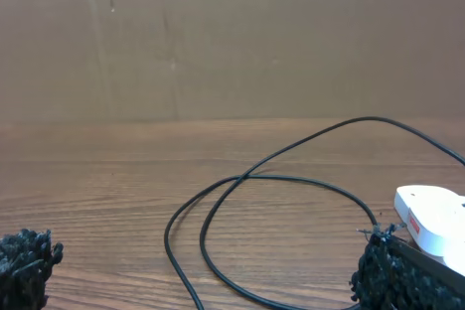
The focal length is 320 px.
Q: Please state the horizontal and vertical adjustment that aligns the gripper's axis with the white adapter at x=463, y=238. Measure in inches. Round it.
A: right by 8 inches / down by 5 inches
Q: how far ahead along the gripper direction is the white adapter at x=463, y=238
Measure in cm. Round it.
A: 13 centimeters
